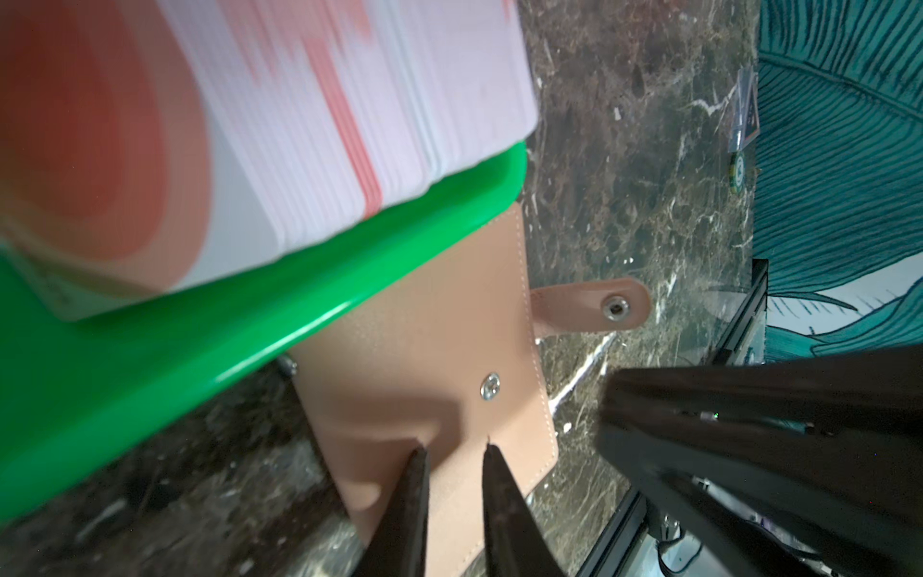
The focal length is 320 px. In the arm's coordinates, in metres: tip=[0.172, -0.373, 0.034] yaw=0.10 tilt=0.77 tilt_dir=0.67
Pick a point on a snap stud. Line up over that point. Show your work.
Snap stud: at (490, 386)
Going straight down, the gripper lands at: (445, 457)
Gap right in the image ≈ 0.018 m
Gap up in the image ≈ 0.016 m
Image right, in the arm's axes = (cos(yaw), sin(yaw)) = (cos(0.10), sin(0.10)) = (0.995, 0.100)
Image up, in the arm's axes = (-sin(yaw), cos(yaw)) = (-0.100, 0.995)
Move = gap right · image right + gap up · image up = 0.018 · (0.995, 0.100) + 0.016 · (-0.100, 0.995) = (0.016, 0.018) m
Target = tip + move = (0.172, -0.373) + (0.016, 0.018) = (0.188, -0.355) m
Distance to move = √(0.016² + 0.018²) = 0.024 m
Lined up to begin with (within 0.02 m)? 0.024 ≥ 0.02, so no
